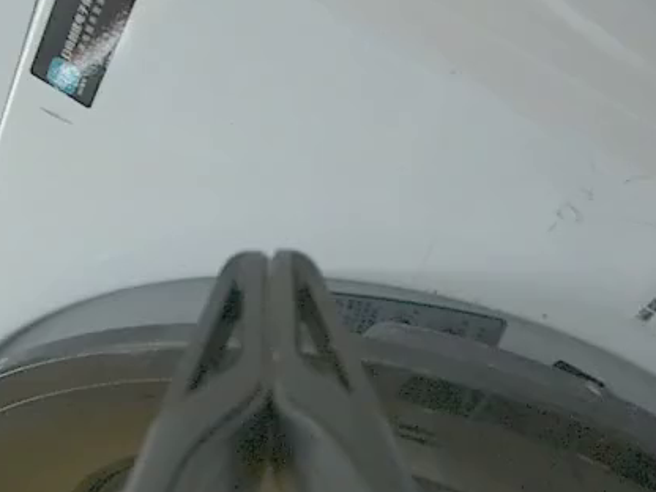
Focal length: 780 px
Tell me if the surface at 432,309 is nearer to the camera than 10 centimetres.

no

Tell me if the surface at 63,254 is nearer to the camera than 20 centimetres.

no

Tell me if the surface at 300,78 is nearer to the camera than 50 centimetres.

yes

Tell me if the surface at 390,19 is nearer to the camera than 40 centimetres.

yes

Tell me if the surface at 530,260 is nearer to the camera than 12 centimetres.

no

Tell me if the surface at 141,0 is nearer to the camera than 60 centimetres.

yes

